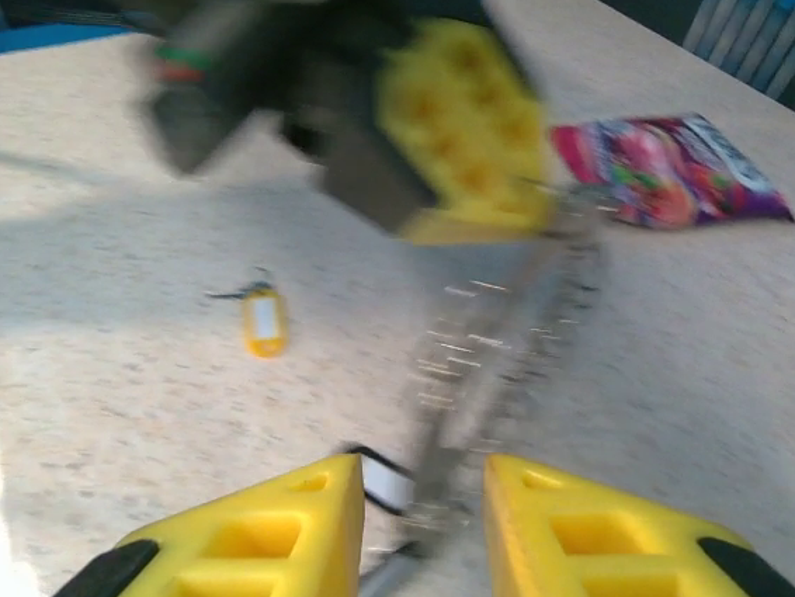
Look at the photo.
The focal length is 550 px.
Input: Would a sideways shift to the camera's left take the gripper away from or toward the yellow tag at (261, 306)?
(A) toward
(B) away from
Output: (A)
Input: Trimming the picture strip by strip from its top, does the candy packet at (673, 173) survive longer than the yellow tag at (261, 306)?
(A) yes
(B) no
Output: (B)
Input: If only the yellow tag at (261, 306) can be moved, which way, left or right, should it go in the camera image to line up with the gripper?
(A) right
(B) left
Output: (A)
Input: After a quarter turn clockwise of the image, which of the yellow tag at (261, 306) or the candy packet at (673, 173) lies closer to the left edge?
(A) the candy packet
(B) the yellow tag
Output: (B)
